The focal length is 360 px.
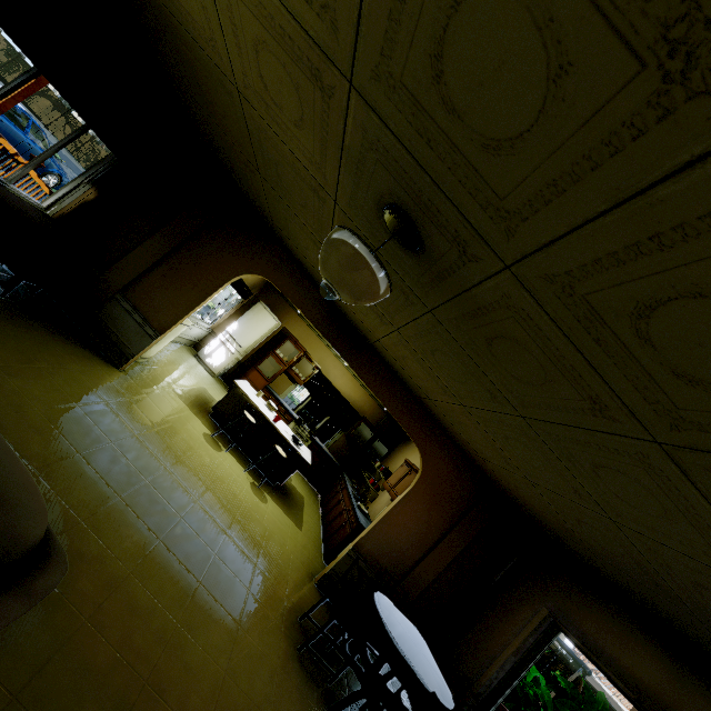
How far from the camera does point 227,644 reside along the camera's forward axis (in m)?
2.79

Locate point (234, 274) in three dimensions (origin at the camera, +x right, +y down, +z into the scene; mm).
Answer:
(-1732, -1158, 5109)

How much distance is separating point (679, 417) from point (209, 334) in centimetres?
1002

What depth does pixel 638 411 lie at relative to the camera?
1.50m

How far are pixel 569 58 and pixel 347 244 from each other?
107cm

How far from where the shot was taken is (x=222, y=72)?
2.42 meters

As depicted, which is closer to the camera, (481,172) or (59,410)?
(481,172)

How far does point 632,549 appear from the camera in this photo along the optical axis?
265 centimetres

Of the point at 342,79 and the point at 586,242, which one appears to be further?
the point at 342,79

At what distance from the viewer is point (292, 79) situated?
1791 millimetres

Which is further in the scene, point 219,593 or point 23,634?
point 219,593

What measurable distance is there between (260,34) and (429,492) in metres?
5.27

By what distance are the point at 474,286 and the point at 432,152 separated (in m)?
0.71

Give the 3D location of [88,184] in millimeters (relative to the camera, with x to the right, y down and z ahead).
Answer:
(-3391, -2164, 4512)

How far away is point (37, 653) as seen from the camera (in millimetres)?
1736

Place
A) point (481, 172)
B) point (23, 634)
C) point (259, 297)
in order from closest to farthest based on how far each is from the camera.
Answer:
1. point (481, 172)
2. point (23, 634)
3. point (259, 297)

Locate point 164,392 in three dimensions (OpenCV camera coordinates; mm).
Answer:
(-3010, 588, 5617)

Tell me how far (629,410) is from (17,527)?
2363mm

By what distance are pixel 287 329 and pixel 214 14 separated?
831cm

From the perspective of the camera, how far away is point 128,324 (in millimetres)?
4887

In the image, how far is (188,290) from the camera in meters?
5.02

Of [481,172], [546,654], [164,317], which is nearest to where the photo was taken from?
[481,172]

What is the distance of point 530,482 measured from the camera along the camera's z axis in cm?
357
